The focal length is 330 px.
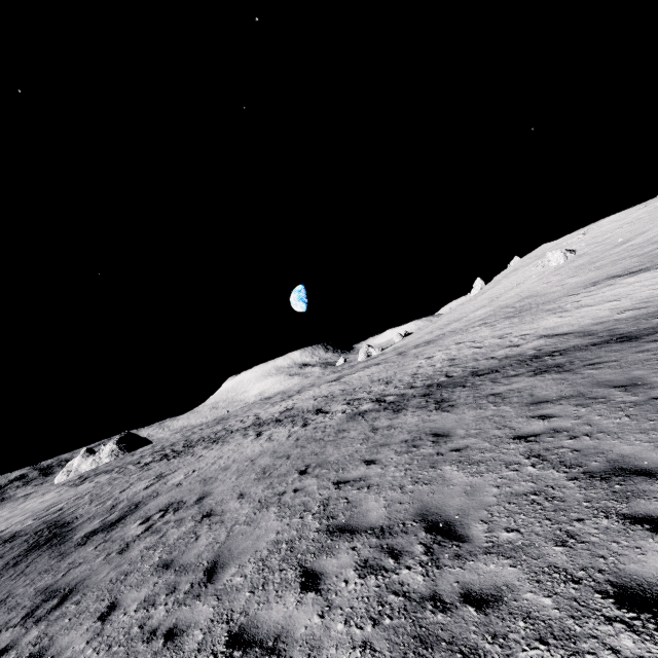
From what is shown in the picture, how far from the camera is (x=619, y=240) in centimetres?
3912

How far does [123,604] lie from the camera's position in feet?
19.2

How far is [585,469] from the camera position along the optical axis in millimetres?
4738

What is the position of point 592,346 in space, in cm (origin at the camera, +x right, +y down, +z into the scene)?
(951, 65, 1186)

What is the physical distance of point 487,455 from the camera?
6324 mm

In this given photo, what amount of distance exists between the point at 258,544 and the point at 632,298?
21658mm

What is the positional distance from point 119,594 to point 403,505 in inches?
224

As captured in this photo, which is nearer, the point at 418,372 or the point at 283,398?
the point at 418,372

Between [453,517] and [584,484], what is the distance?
1.77 m

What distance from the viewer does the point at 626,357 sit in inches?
362

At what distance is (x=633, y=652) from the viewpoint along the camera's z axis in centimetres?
236

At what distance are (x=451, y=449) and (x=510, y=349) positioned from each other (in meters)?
12.8

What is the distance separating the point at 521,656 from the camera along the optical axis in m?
2.61

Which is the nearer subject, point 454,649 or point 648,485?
point 454,649

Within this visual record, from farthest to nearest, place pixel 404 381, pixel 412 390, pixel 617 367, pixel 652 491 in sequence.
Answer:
pixel 404 381, pixel 412 390, pixel 617 367, pixel 652 491

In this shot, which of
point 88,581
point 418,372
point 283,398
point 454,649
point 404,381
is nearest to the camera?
point 454,649

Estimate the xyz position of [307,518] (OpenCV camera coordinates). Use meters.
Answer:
(-0.42, 3.76, 6.53)

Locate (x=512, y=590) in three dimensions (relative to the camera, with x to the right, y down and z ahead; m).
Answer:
(1.80, 2.56, 3.22)

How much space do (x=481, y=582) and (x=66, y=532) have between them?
17540mm

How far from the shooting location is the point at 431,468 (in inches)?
265

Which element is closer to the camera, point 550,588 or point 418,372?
point 550,588

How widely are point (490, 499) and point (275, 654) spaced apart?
3.41 metres

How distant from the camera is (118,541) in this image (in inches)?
385
